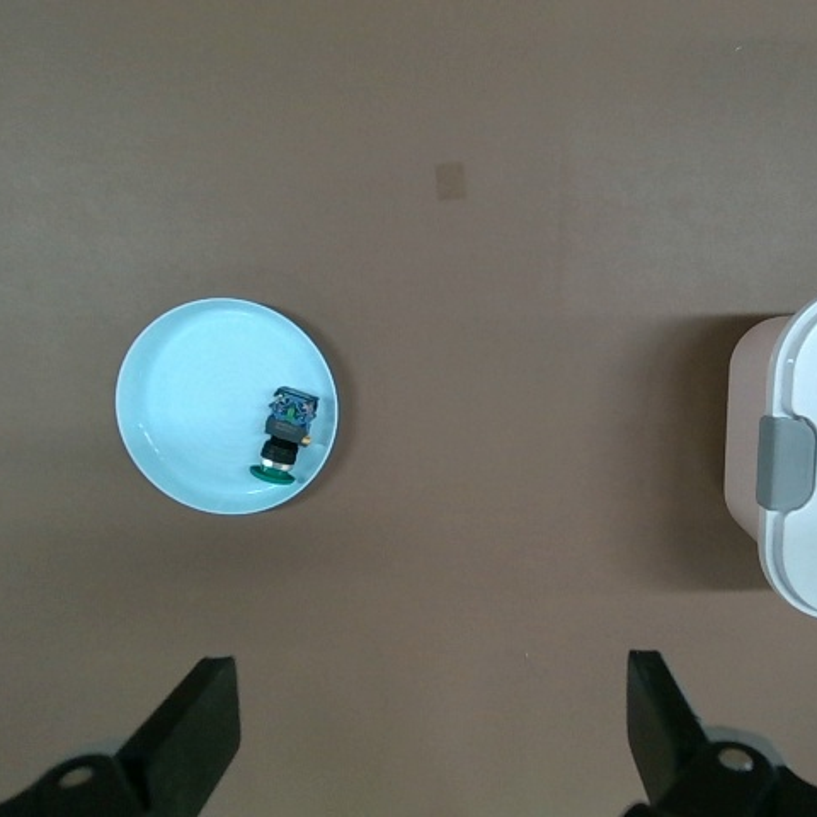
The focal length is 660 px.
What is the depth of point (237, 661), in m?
0.612
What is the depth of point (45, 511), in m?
0.583
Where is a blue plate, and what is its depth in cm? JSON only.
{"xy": [203, 373], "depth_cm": 56.9}
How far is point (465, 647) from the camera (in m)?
0.619
